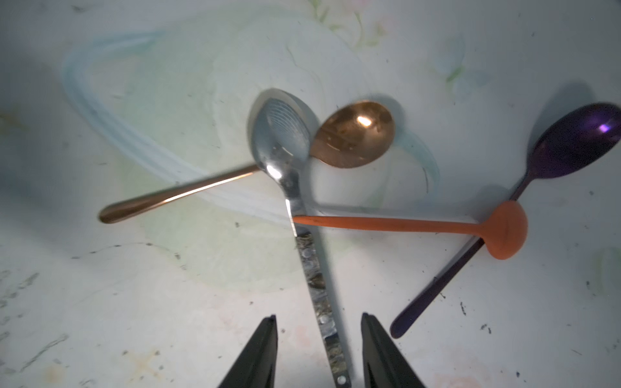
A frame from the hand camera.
- Measure the spot at pixel x=531, y=35 to the spot at pixel x=547, y=270, straight line. Measure in cm. Number only.
= 17.4
- What is the true 3D distance from the spot at pixel x=305, y=324 to the spot at pixel x=123, y=317? Measure in cm. Number only.
= 13.6
- Say how far the spot at pixel x=60, y=170 is from the spot at pixel x=491, y=280. Measure in cm. Number only.
= 33.5
- Is the spot at pixel x=531, y=35 less than 40cm away from where the picture was taken? Return a boolean.
= true
- What's the range from the camera to the spot at pixel x=305, y=324? Measure in cm. Number only.
= 16.8
- I need to know: is the spot at pixel x=412, y=54 over 8.7cm from the camera? Return a boolean.
= true
- How far does the spot at pixel x=491, y=280 lie from the point of view of this shot? Measure in cm. Number only.
= 17.3
- Distance of the spot at pixel x=60, y=170 from the lens? Measure in cm. Number only.
= 15.8
